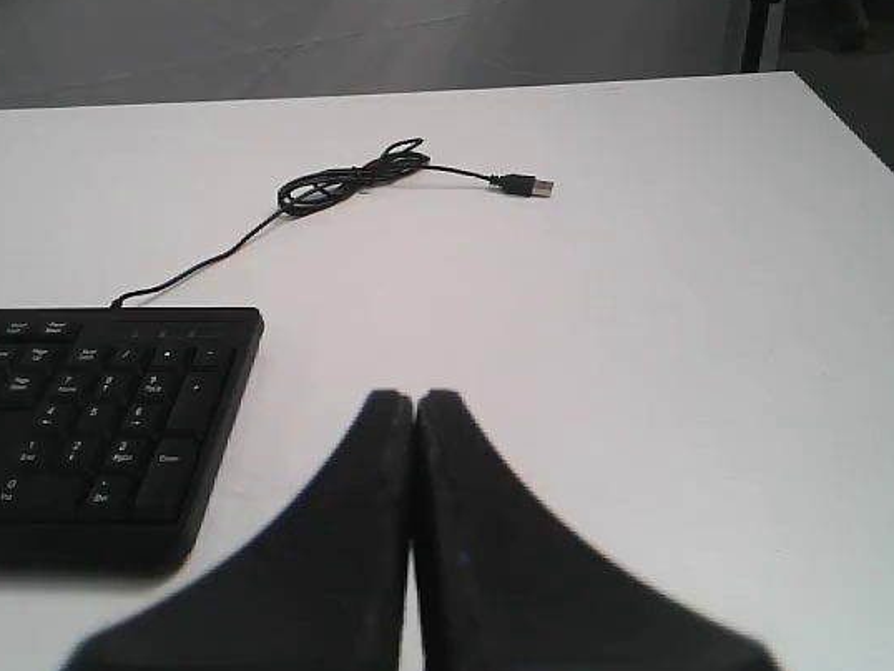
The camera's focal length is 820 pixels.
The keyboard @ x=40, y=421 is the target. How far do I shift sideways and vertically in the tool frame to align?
Left by 14.2 centimetres and down by 9.8 centimetres.
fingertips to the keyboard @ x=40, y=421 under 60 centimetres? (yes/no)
Yes.
